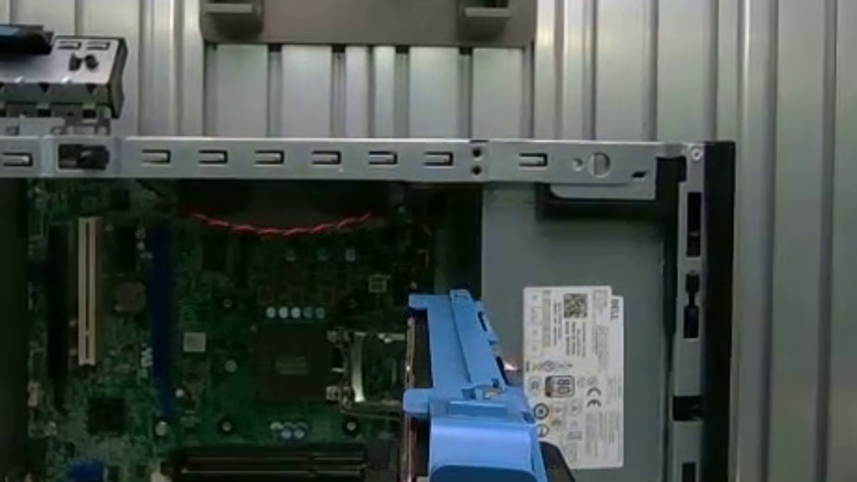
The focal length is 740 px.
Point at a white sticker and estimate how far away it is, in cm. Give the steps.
Location: (574, 365)
Edges: (525, 377), (622, 377)
Size in pixels = 622 - 525 = 97 px
Actual size ≈ 4.1 cm
Distance = focal length * actual size / size in pixels = 740 * 4.1 / 97 = 31.3 cm
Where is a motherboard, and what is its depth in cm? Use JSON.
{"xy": [217, 344], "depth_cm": 44.2}
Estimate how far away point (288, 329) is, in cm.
44.3
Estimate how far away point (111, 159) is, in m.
0.286
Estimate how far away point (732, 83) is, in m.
0.475
